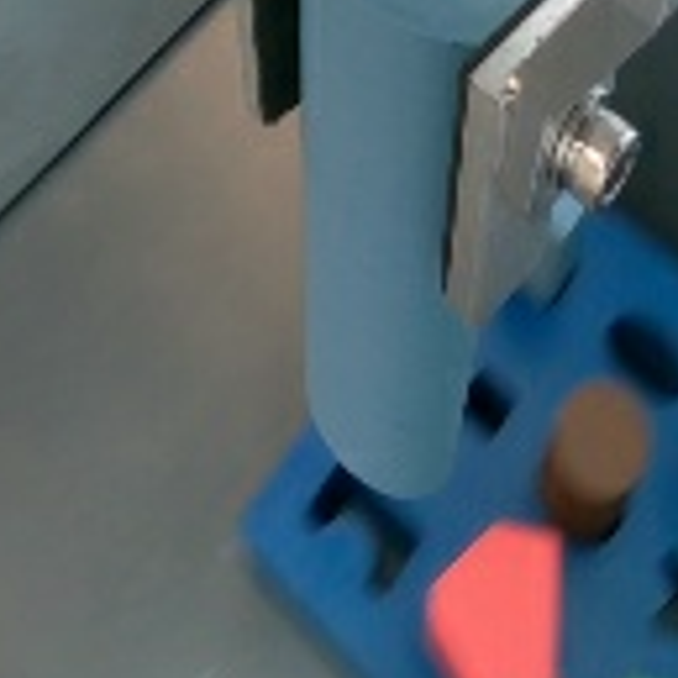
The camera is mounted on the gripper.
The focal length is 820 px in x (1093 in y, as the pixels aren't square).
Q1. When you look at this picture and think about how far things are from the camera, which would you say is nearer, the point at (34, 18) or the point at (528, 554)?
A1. the point at (528, 554)

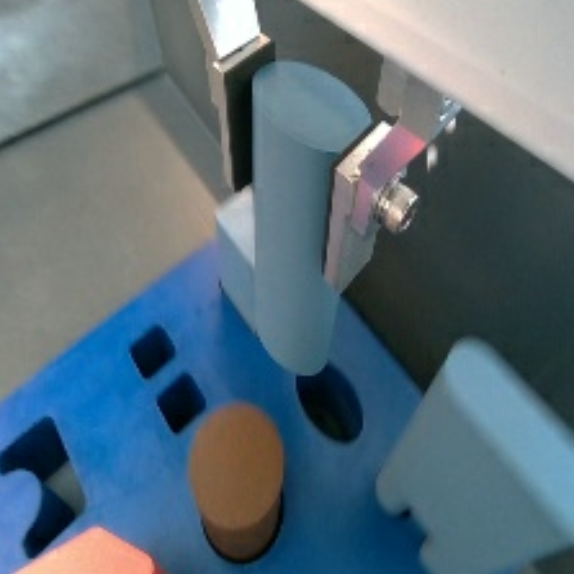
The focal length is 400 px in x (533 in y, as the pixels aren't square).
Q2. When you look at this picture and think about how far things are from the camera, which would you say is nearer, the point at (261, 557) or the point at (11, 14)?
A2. the point at (261, 557)

